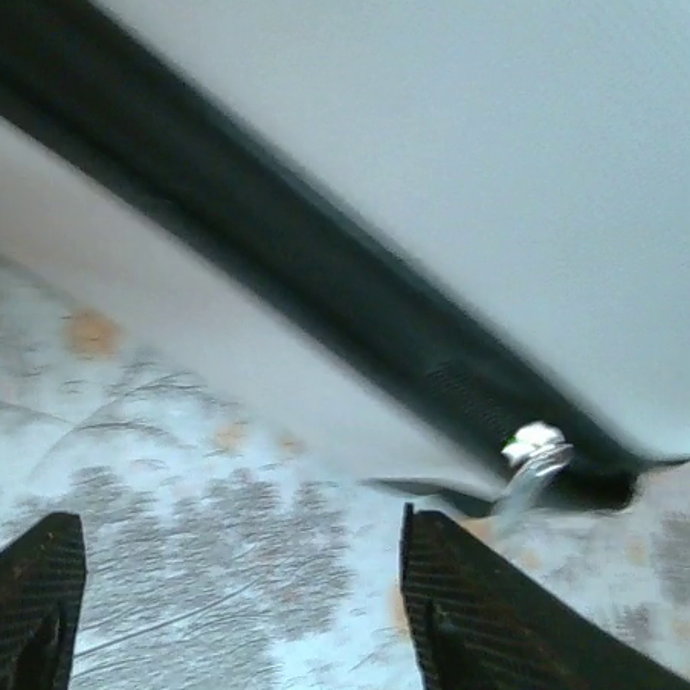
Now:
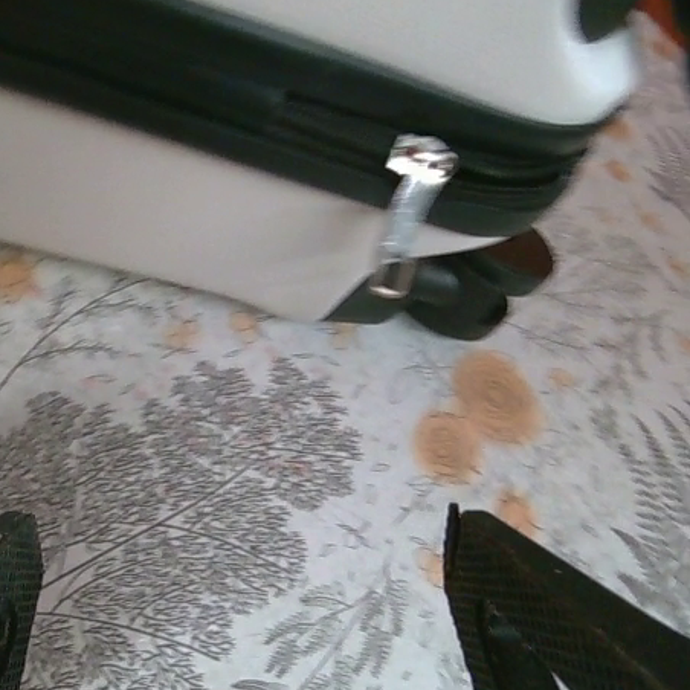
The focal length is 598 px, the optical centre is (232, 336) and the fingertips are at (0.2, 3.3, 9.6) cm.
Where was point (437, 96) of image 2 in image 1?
[575, 407]
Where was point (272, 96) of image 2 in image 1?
[440, 356]
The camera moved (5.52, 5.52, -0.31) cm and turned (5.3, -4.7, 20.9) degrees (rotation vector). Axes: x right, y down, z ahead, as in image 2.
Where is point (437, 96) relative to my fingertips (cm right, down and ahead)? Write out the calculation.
Same point in image 1: (575, 407)
Lens distortion: small
Corrected for the turn = (575, 407) rotated by (-5.3, 4.7, -20.9) degrees = (658, 323)
Parallax in y = 323 - 96 = 227 px
Pixels from centre = 323 - 336 = -13 px
Depth = (focal length * move down - pixels from centre * move ahead) / parallax = (598 * 5.52 - (-13) * (-0.31)) / 227 = (3300.96 - 4.03) / 227 = 3296.93 / 227 = 14.5 cm
Right of the camera = (x - centre x) * depth / focal length = (437 - 232) * 14.5 / 598 = 5.0 cm
Down from the camera = (y - centre y) * depth / focal length = (96 - 336) * 14.5 / 598 = -5.8 cm
Offset = (right, down, depth) - fingertips = (5.0, -5.8, 14.5) - (0.2, 3.3, 9.6) = (4.8, -9.1, 4.9) cm
Between the fingers? no
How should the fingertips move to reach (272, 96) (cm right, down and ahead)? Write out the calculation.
Same point in image 1: (440, 356)
Lens distortion: small
Corrected for the turn = (440, 356) rotated by (-5.3, 4.7, -20.9) degrees = (499, 325)
Parallax in y = 325 - 96 = 229 px
Pixels from centre = 325 - 336 = -11 px
Depth = (focal length * move down - pixels from centre * move ahead) / parallax = (598 * 5.52 - (-11) * (-0.31)) / 229 = (3300.96 - 3.41) / 229 = 3297.55 / 229 = 14.4 cm
Right of the camera = (x - centre x) * depth / focal length = (272 - 232) * 14.4 / 598 = 1.0 cm
Down from the camera = (y - centre y) * depth / focal length = (96 - 336) * 14.4 / 598 = -5.8 cm
Offset = (right, down, depth) - fingertips = (1.0, -5.8, 14.4) - (0.2, 3.3, 9.6) = (0.8, -9.1, 4.8) cm
Between the fingers? no
